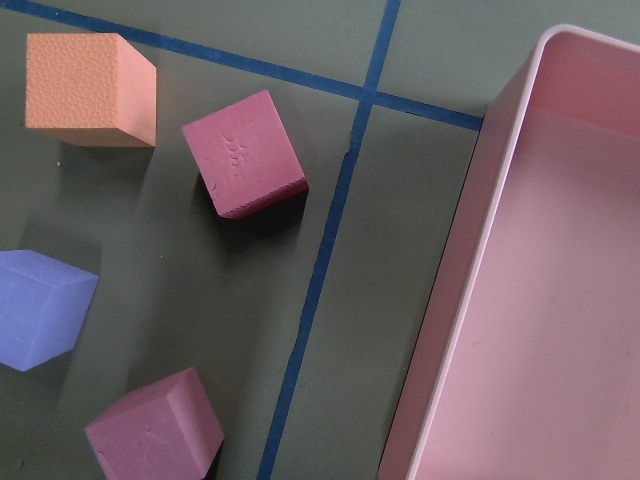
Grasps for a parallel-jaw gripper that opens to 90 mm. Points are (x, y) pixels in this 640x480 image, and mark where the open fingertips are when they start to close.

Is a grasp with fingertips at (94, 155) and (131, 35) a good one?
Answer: Yes

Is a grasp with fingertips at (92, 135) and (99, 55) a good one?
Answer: No

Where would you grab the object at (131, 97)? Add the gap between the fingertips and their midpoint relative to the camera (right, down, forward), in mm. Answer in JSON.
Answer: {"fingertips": [[90, 159], [103, 30]], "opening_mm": 90, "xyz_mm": [-156, -100, 321]}

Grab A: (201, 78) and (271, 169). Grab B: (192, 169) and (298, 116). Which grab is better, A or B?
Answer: B

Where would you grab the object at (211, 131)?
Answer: [[198, 183], [305, 136]]

